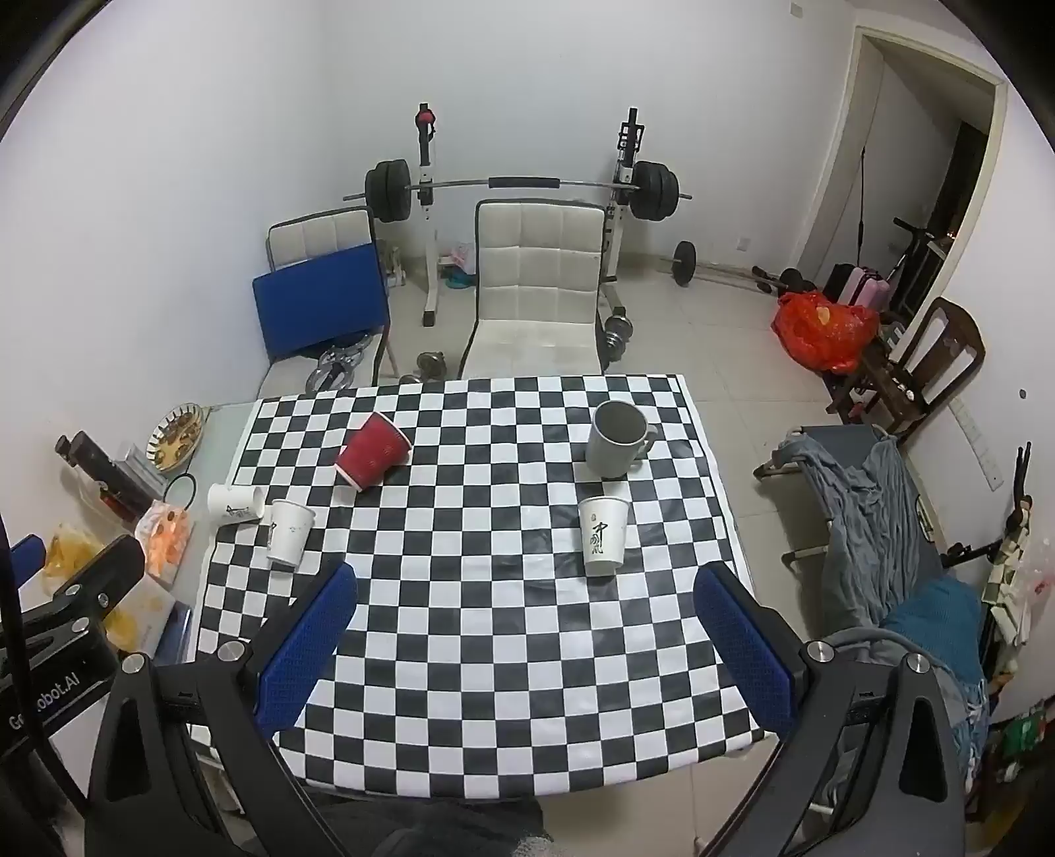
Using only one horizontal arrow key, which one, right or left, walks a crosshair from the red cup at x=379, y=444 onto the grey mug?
Right
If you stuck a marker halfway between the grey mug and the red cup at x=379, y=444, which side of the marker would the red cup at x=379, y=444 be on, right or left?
Left
